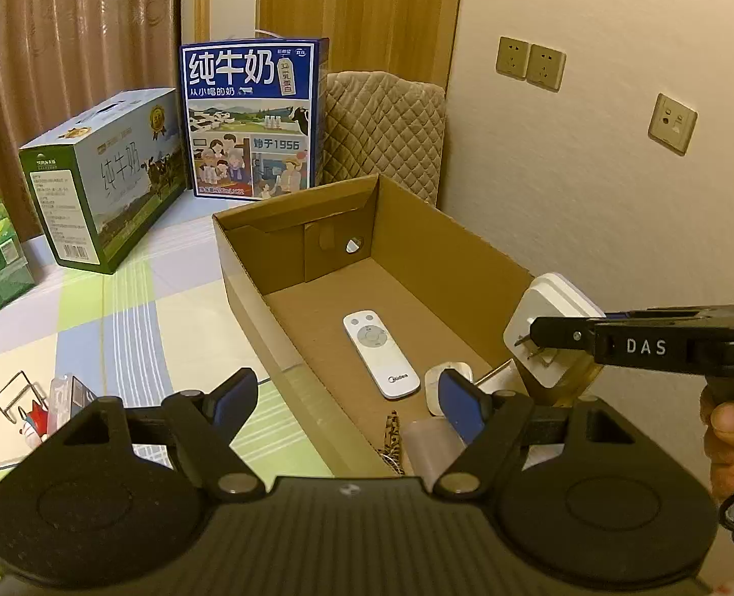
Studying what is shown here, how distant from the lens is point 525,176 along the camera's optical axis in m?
0.786

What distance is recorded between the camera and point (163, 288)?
0.449 m

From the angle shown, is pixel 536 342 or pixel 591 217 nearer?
pixel 536 342

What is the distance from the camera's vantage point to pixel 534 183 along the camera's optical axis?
77.4 centimetres

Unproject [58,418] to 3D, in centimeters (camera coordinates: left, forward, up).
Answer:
(26.6, 23.6, -10.9)

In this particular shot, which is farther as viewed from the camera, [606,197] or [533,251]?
[533,251]

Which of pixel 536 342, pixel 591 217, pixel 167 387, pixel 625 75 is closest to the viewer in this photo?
pixel 536 342

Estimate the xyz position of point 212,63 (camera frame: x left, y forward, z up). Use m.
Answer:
(0.232, 0.462, 0.357)

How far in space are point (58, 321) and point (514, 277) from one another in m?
0.547

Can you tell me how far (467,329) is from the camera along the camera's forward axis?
1.384ft

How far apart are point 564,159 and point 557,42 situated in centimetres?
25.5

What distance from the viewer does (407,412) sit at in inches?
13.97

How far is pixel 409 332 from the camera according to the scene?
1.438 ft

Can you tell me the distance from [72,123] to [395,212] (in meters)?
0.485

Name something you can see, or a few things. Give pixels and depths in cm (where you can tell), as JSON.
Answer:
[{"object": "pale milk box", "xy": [101, 183], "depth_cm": 39.2}, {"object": "cardboard box", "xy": [257, 290]}, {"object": "checked bed sheet", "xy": [121, 325], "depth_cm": 39.4}, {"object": "blue milk box", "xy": [253, 117], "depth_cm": 52.4}, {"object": "wire clip", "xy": [16, 395]}]

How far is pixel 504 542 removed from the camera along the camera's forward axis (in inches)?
1.86

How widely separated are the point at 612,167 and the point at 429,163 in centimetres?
43.3

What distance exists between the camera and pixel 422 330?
442 mm
